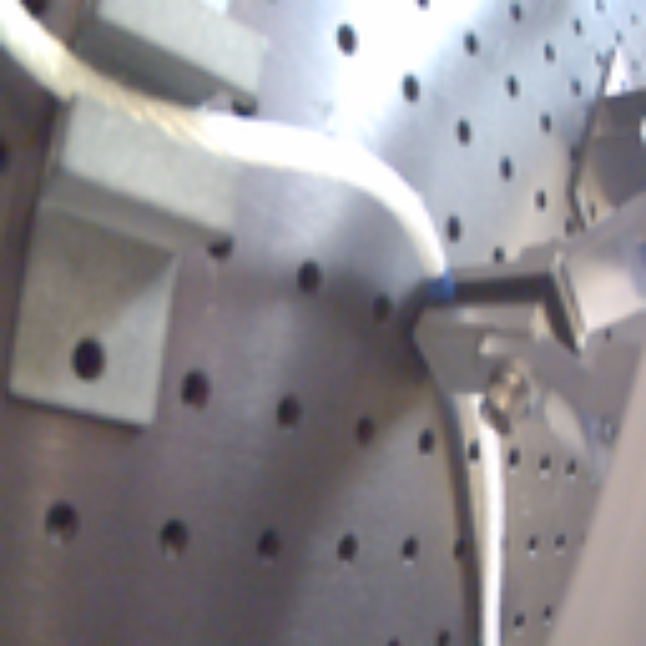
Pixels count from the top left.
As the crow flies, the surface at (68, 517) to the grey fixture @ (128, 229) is 5 cm.
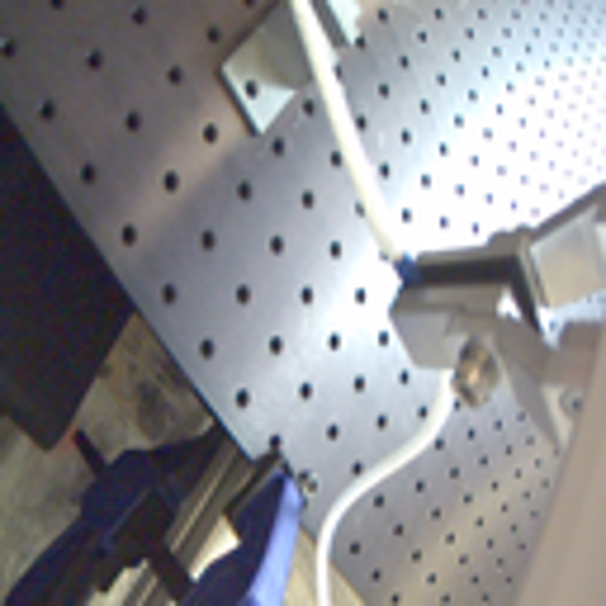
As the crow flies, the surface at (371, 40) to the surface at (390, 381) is 14 cm.
